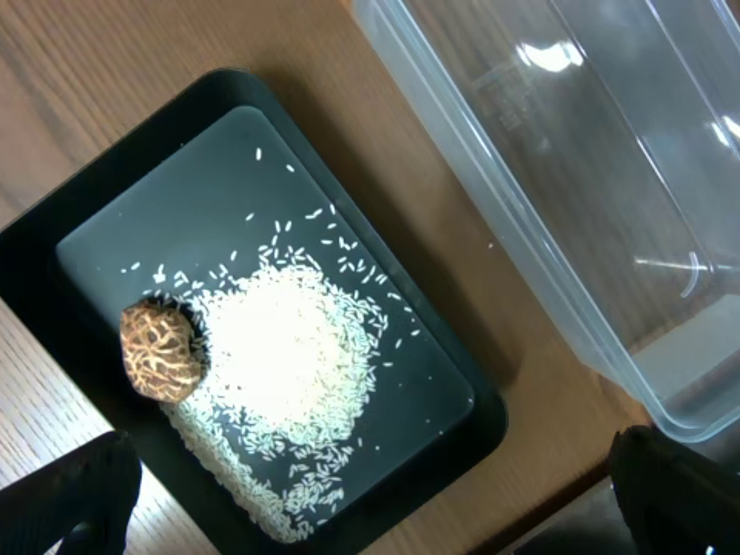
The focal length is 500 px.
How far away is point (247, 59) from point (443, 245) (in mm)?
171

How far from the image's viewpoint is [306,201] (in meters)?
0.318

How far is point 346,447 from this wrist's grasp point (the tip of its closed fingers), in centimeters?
24.9

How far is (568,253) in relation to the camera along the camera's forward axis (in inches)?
13.06

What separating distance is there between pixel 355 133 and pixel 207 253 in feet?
0.397

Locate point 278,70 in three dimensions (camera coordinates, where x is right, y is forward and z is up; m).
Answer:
(-0.057, 0.315, 0.130)

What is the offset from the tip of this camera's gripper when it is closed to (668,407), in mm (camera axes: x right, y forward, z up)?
(151, 155, -32)

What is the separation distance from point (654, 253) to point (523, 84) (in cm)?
14.4

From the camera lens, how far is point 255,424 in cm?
32.7

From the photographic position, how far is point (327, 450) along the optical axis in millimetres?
331

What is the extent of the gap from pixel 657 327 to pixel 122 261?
356mm

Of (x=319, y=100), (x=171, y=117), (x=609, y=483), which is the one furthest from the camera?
(x=609, y=483)

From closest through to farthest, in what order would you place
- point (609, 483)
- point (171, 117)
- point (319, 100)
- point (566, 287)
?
point (566, 287) < point (171, 117) < point (319, 100) < point (609, 483)

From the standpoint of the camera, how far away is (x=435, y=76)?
0.240m

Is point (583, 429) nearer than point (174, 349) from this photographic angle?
No

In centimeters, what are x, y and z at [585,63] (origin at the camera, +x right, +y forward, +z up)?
(14.0, 32.2, 13.9)

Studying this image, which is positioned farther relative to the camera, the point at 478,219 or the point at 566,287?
the point at 478,219

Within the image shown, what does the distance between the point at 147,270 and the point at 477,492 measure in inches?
10.36

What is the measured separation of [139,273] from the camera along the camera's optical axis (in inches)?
12.48

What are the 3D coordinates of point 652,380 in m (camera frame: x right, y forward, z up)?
(0.161, 0.281, -0.058)

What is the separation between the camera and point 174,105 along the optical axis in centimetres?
28.9

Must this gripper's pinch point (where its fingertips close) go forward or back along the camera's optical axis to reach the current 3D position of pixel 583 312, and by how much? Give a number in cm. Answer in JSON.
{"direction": "forward", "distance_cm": 14.0}

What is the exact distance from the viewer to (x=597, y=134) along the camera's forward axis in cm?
32.6

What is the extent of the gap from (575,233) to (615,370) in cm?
11.3

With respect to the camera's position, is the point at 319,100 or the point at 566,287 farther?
the point at 319,100

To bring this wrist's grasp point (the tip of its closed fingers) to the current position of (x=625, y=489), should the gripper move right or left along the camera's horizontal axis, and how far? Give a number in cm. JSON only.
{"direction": "right", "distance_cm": 4.7}

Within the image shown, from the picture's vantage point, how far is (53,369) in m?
0.319
